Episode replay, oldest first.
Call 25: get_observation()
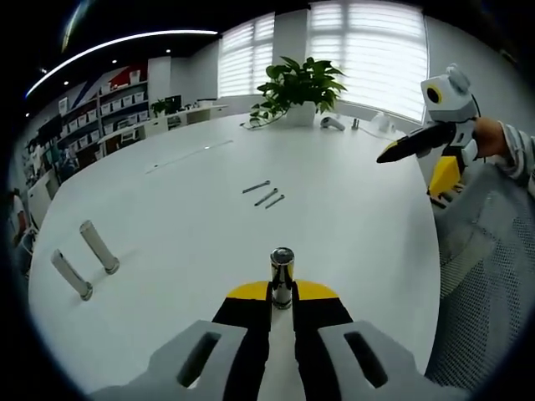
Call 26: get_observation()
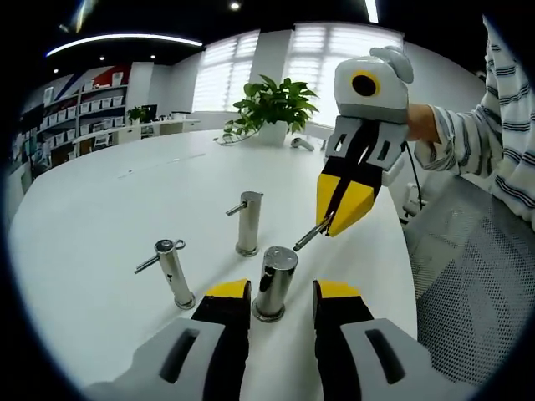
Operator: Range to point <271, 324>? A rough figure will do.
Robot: 0.11m
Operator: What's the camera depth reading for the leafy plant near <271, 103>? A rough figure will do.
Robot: 0.72m
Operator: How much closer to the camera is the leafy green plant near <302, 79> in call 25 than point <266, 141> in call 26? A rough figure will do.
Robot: 0.22m
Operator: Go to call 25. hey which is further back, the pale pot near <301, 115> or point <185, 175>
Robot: The pale pot near <301, 115>
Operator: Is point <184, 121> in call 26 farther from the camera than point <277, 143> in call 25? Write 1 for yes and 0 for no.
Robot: 1
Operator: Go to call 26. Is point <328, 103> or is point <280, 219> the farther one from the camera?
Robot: Point <328, 103>
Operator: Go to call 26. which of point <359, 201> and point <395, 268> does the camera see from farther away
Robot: Point <395, 268>
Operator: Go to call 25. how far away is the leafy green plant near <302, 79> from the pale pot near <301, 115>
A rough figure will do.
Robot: 0.17m
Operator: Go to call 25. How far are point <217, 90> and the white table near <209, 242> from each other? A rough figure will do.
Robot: 4.39m
